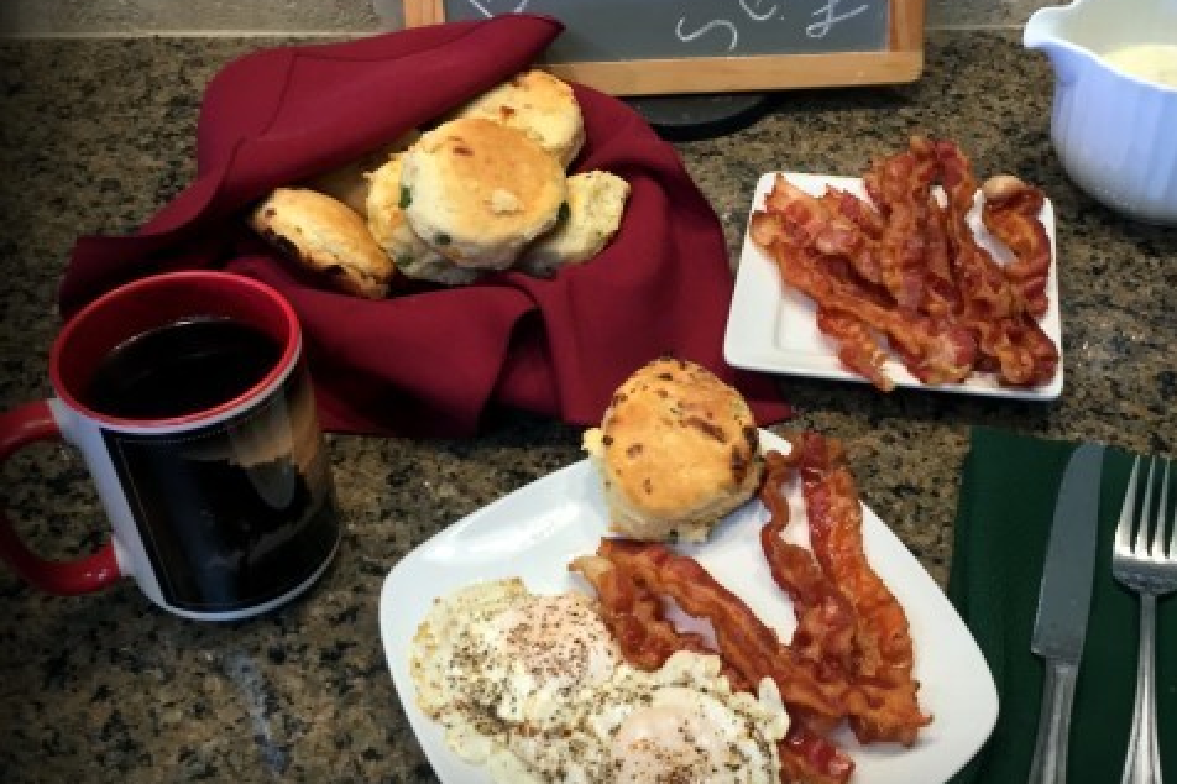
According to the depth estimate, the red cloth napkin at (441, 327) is 95.9 centimetres from the camera.
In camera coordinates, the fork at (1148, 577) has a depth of 89.1 centimetres.
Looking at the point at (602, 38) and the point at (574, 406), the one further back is the point at (602, 38).
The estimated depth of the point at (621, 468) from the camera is 88.6 centimetres.
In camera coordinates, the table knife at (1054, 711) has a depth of 83.3 centimetres.
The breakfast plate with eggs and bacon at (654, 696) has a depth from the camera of 83.0 centimetres.
